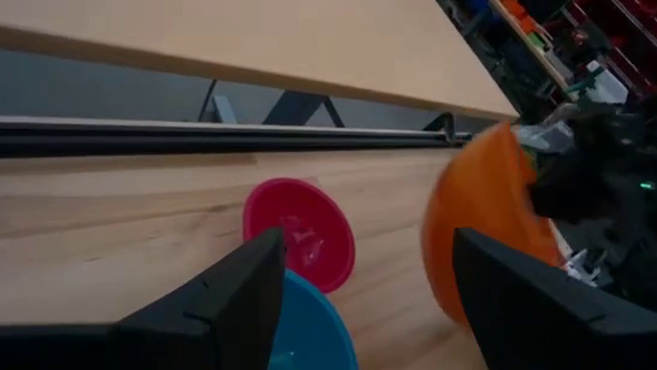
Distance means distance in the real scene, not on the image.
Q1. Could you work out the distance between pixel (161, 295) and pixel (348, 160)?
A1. 0.310 m or so.

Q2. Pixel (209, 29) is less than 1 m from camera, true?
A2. yes

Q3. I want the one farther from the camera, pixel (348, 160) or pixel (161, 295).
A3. It's pixel (348, 160).

